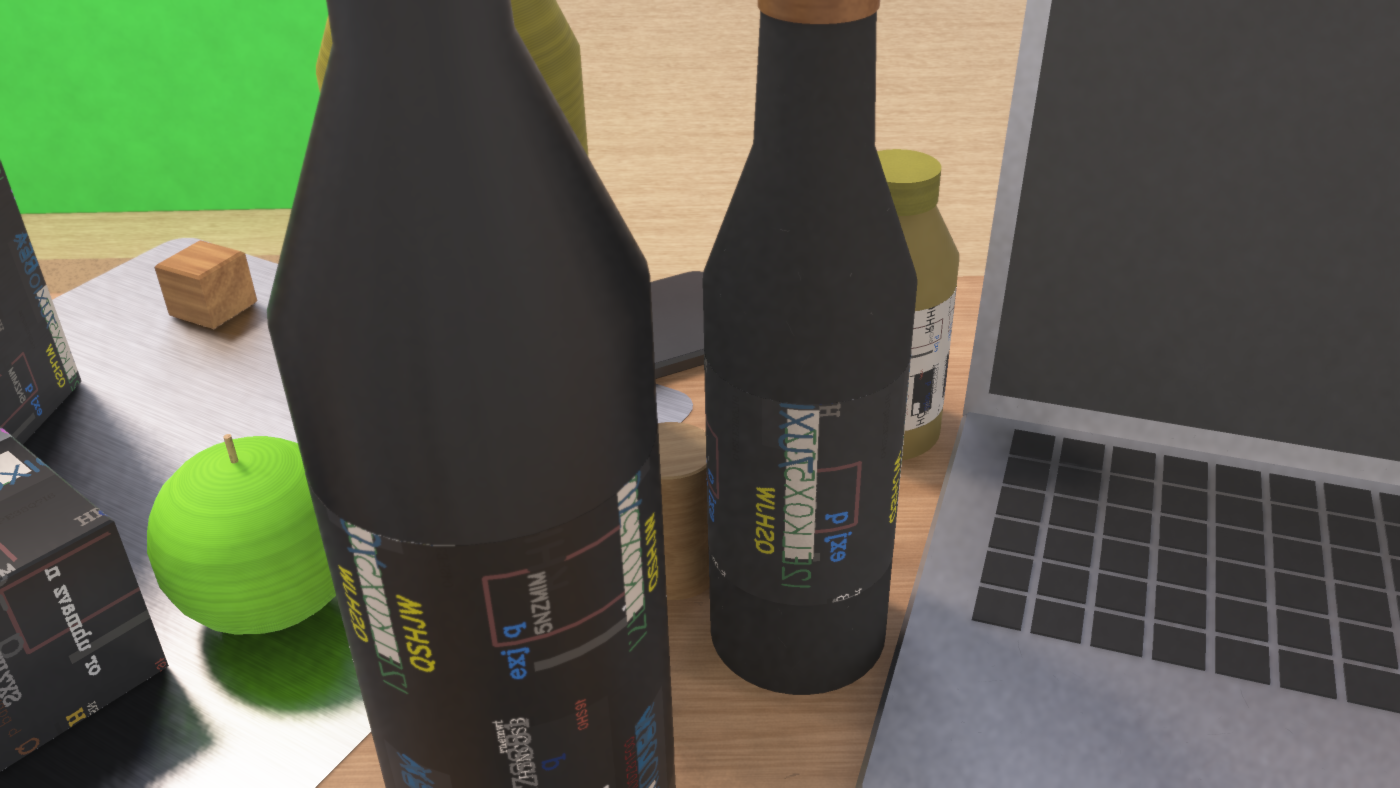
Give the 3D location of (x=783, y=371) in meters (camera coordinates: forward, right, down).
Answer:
(0.331, 0.022, -0.006)

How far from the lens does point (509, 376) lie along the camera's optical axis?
0.722 ft

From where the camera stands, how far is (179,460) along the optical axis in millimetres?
511

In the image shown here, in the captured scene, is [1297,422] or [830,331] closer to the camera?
[830,331]

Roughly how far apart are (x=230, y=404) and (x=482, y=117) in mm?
376

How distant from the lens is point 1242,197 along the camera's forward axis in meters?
0.457

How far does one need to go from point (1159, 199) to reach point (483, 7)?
1.090 ft

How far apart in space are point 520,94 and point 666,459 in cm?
21.1

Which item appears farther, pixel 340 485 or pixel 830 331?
pixel 830 331

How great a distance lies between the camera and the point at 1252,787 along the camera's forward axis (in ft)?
1.160

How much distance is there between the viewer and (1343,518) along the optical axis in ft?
1.467

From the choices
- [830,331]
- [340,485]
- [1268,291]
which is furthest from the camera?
[1268,291]

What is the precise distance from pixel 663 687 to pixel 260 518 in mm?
162

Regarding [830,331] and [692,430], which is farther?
[692,430]

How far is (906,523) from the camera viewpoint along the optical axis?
0.470 meters

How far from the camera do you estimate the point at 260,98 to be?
2461 mm

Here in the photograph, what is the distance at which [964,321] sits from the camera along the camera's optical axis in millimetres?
589

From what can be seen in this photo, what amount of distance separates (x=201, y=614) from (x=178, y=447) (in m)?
0.140

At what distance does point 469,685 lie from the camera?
0.261 m

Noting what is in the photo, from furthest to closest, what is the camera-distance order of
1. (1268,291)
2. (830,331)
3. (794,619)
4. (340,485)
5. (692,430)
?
(1268,291) → (692,430) → (794,619) → (830,331) → (340,485)

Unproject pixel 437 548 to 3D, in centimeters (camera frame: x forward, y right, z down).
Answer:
(23.9, -5.1, 3.0)

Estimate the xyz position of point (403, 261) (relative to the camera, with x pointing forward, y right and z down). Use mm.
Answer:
(214, -51, -23)

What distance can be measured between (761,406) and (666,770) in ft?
0.326
